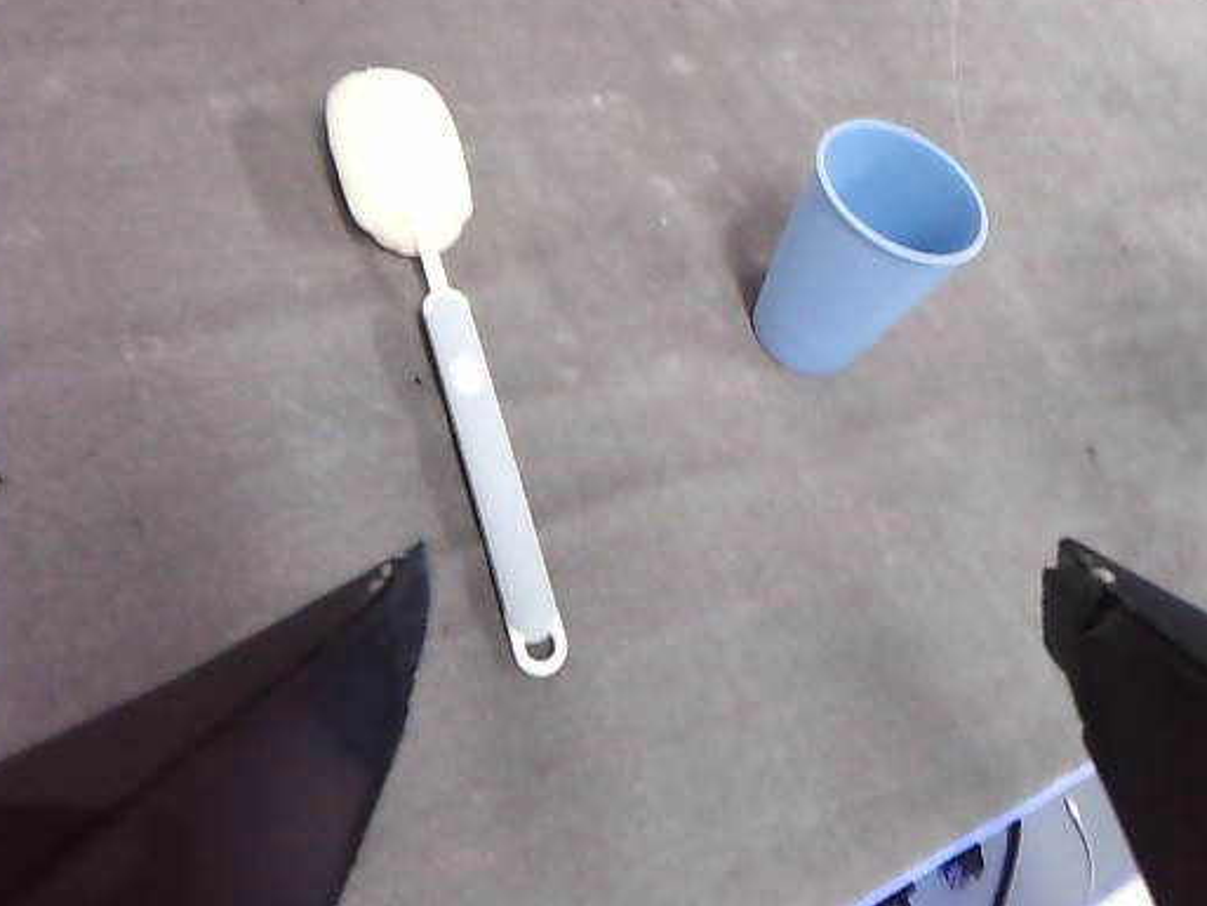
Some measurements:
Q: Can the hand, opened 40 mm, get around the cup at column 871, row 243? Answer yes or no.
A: no
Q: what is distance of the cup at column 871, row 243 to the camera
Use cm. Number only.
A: 42.8
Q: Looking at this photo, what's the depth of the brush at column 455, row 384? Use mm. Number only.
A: 430
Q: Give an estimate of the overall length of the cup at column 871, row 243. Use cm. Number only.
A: 12.3
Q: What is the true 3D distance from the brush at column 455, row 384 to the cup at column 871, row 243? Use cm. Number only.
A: 17.7
